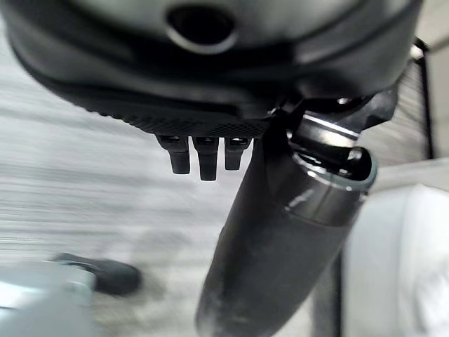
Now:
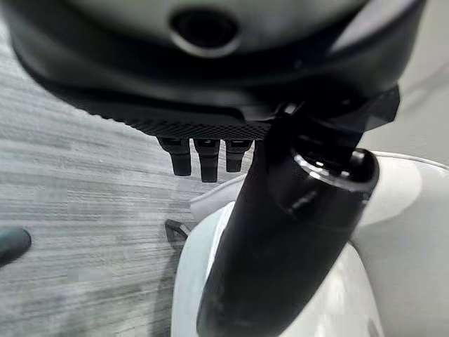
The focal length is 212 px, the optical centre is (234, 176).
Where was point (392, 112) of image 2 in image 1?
on the gripper
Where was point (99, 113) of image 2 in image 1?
on the gripper
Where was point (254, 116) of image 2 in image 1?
on the gripper
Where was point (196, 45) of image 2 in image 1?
on the gripper
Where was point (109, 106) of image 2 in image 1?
on the gripper
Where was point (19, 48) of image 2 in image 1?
on the gripper
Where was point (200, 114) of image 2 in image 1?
on the gripper
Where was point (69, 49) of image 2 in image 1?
on the gripper
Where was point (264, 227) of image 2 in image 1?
on the gripper
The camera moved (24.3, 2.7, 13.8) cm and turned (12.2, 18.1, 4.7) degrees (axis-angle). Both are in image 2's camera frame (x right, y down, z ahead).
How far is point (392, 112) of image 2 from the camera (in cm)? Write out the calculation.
Match in image 1: it moves with the camera, so can't triangulate
Estimated depth ~ 6.5 cm
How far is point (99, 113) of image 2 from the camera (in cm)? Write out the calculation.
Match in image 1: it moves with the camera, so can't triangulate
Estimated depth ~ 6.6 cm
